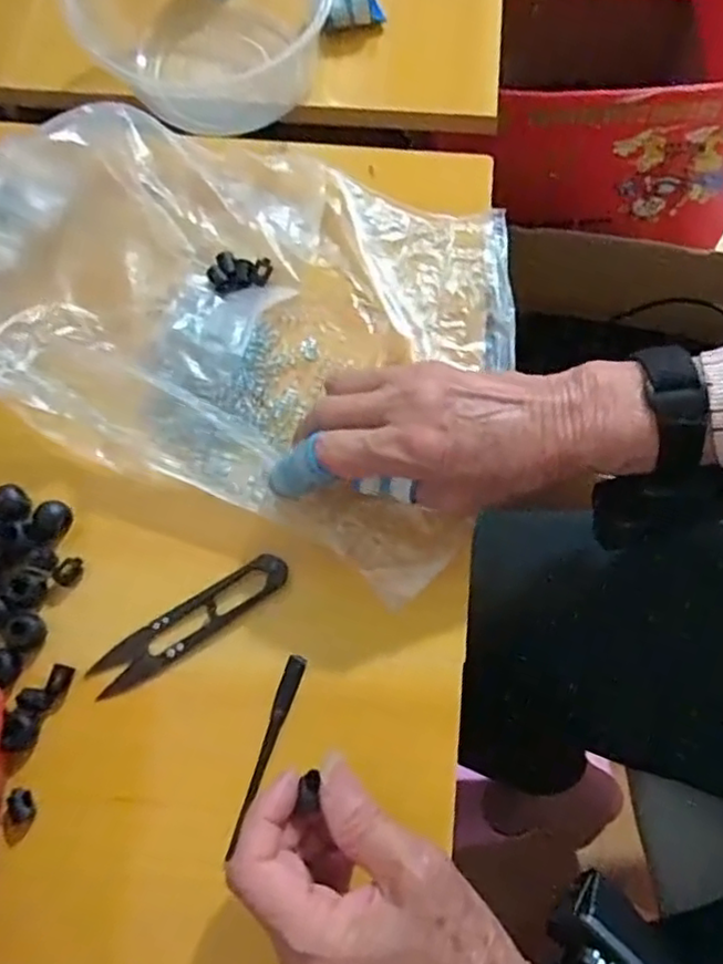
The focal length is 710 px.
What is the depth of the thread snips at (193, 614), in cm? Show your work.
Opposite edges: (89, 678), (281, 558)
Actual span ≈ 10.9 cm
Span in pixels = √((281 - 89)² + (678 - 558)²) = 226 px
Depth = focal length × actual span / span in pixels = 710 × 10.9 / 226 = 34.2 cm
